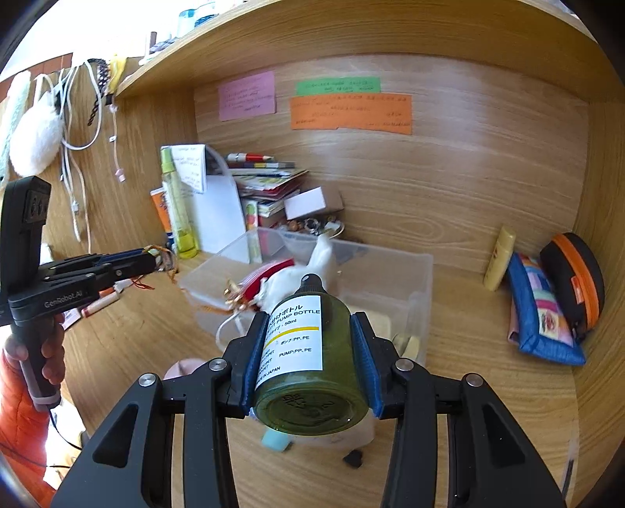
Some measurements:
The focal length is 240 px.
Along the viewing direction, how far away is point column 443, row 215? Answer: about 0.340 m
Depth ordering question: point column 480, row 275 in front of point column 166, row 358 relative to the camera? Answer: no
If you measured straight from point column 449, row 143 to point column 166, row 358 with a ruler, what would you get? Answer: about 0.480 m
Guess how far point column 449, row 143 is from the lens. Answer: about 0.283 m
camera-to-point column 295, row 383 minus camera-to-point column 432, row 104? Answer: about -0.196 m
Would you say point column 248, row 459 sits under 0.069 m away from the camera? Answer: no
